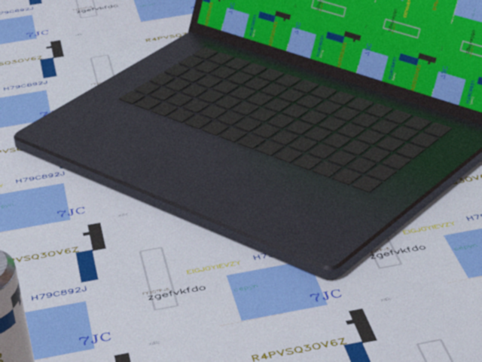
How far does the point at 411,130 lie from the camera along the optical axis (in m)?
1.133

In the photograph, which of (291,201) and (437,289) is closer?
(437,289)

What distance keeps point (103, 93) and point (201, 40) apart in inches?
4.77

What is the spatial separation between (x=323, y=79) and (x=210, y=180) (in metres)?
0.176

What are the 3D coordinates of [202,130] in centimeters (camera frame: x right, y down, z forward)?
(-3.1, -4.1, 115.9)

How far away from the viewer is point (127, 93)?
4.002 ft

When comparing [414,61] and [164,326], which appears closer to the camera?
[164,326]

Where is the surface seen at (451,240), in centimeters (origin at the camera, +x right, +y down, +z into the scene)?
(15.1, 4.2, 102.5)

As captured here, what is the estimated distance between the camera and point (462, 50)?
1143 mm

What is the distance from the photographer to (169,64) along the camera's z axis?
1.262m

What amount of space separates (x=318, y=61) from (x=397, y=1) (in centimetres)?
9.1

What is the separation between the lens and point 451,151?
110.3cm

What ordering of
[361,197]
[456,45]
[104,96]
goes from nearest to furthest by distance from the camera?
1. [361,197]
2. [456,45]
3. [104,96]

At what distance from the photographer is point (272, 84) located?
121.4cm

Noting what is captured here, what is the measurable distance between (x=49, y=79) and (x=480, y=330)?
0.513m

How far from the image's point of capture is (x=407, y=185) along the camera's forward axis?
42.04 inches

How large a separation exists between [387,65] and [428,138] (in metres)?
0.094

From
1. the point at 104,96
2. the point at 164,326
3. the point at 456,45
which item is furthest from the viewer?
the point at 104,96

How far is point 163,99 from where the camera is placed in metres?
1.207

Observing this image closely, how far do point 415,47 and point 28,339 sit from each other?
47.3 cm

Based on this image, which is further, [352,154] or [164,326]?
[352,154]

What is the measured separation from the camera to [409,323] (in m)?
0.948

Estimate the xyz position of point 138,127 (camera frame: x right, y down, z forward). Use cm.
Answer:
(-8.4, -4.4, 117.1)
